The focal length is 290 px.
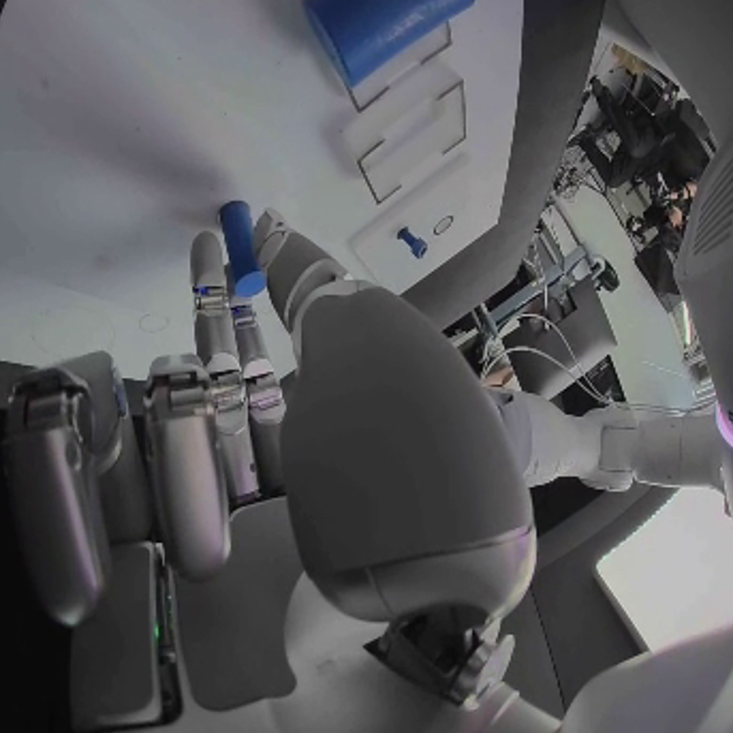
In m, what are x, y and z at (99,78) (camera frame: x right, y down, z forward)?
(-0.080, -0.072, 0.044)

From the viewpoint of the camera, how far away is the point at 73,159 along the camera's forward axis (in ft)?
0.179

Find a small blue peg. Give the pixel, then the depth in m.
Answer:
(242, 244), 0.114 m

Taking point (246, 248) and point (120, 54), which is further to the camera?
point (246, 248)

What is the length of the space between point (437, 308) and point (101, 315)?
1.651 ft

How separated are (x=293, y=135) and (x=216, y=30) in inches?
2.25

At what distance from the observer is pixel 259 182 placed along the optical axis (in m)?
0.122

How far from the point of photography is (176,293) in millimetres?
148

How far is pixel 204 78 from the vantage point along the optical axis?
6.9cm

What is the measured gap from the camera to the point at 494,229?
1.161 ft

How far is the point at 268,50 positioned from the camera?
7.8cm

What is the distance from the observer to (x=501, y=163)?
231 millimetres

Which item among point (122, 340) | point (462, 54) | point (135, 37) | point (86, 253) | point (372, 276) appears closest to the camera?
point (135, 37)

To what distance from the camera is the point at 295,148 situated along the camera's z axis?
0.122m

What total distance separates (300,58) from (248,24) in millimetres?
27

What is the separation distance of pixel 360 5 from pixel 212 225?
105 mm

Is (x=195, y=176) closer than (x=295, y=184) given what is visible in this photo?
Yes

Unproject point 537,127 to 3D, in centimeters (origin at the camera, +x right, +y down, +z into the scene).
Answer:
(16.8, -16.8, 20.9)
